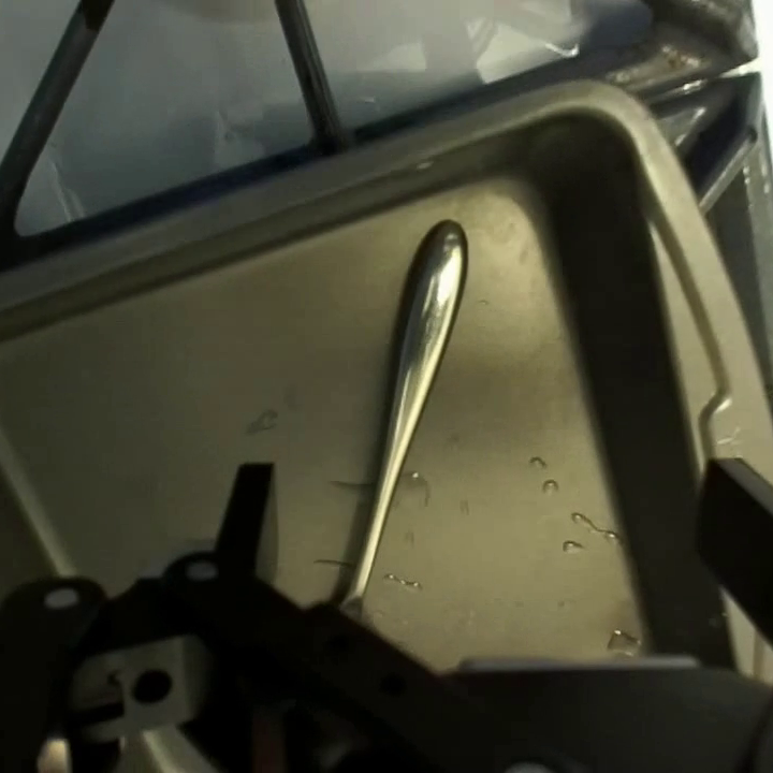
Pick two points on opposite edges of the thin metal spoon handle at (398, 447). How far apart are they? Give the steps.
True span ~ 12.1 cm
Endpoints: (367, 584), (451, 221)
Apparent span = sqrt((451 - 367)**2 + (584 - 221)**2) = 373 px
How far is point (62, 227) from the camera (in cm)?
26.2
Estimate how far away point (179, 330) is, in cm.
23.4
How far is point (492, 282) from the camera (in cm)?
23.2
